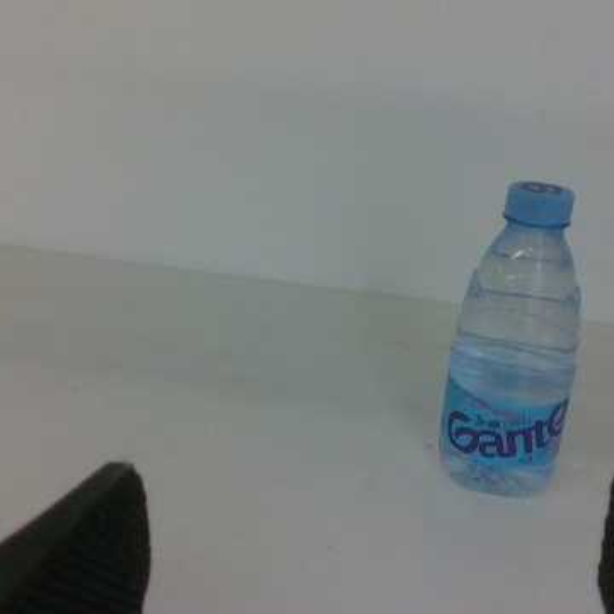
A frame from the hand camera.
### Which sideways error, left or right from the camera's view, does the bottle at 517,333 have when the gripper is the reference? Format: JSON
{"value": "right"}

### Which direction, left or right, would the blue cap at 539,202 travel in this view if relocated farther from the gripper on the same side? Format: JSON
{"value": "right"}

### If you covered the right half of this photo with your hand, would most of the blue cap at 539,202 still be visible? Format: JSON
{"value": "no"}

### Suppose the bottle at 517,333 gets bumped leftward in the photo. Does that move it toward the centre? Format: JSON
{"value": "yes"}

